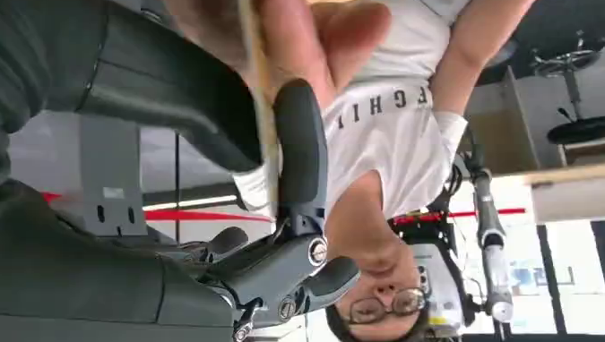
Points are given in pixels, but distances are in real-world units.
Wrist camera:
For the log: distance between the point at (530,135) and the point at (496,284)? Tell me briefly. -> ~1.08 meters
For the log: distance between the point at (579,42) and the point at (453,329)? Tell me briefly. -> ~1.91 meters
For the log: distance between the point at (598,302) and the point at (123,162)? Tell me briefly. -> ~5.35 meters
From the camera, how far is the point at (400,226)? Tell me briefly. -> Around 1.77 meters.
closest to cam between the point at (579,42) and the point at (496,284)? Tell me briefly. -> The point at (496,284) is nearer.
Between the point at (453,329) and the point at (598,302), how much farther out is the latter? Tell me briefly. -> That's about 2.94 meters.
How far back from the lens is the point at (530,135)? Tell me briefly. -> The point at (530,135) sits about 2.31 meters away.
